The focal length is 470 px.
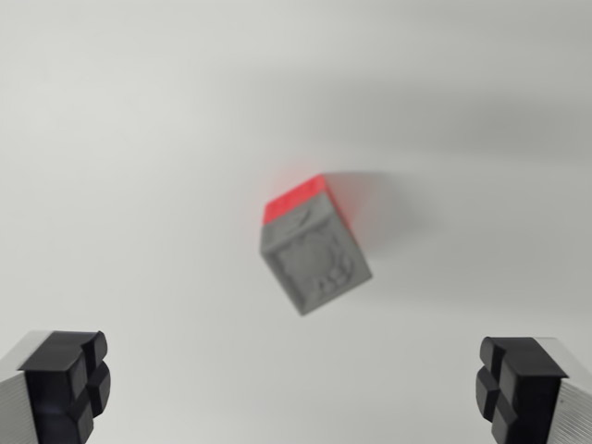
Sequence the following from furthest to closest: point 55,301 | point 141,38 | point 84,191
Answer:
1. point 55,301
2. point 84,191
3. point 141,38

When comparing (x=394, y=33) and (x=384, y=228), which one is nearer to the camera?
(x=394, y=33)

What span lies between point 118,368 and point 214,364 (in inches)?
3.36

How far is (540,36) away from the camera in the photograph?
1.183 feet

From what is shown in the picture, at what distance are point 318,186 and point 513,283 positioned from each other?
204mm

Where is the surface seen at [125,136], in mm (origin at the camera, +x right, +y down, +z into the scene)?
(-139, -68, 369)

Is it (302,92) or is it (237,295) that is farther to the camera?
(237,295)

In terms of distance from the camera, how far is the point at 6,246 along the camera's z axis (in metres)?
0.390

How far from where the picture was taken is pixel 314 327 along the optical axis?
1.387 ft

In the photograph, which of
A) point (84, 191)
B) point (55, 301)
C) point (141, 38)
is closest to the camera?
point (141, 38)

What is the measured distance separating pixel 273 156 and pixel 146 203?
0.364ft

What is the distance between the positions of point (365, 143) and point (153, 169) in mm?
172

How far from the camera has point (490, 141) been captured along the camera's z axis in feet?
1.253

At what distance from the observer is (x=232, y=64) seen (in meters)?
0.357

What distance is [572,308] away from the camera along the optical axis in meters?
0.428

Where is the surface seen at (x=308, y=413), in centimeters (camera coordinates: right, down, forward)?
(0.5, 18.1, 44.8)

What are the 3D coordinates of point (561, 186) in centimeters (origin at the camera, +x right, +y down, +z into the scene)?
(21.6, -3.1, 39.5)

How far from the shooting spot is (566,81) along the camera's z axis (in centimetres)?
37.1

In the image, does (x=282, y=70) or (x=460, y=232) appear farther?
(x=460, y=232)

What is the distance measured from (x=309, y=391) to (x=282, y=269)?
19.3cm

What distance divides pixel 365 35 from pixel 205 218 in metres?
0.191

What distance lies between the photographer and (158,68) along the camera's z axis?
13.99 inches

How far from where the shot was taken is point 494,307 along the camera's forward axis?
1.393 ft
